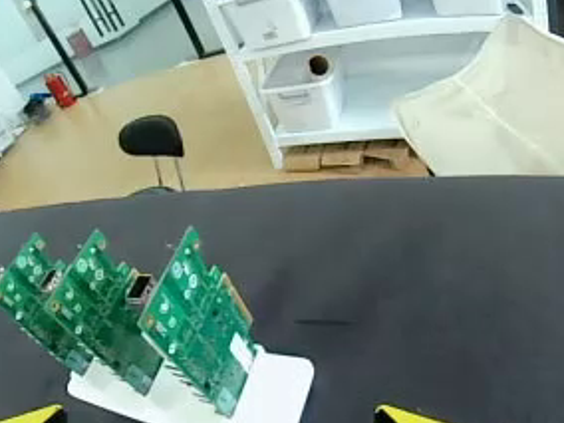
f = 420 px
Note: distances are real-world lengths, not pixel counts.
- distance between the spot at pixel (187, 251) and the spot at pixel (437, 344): 0.2 m
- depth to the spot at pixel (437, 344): 0.3 m
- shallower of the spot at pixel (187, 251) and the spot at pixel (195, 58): the spot at pixel (187, 251)
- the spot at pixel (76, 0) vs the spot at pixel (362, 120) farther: the spot at pixel (76, 0)
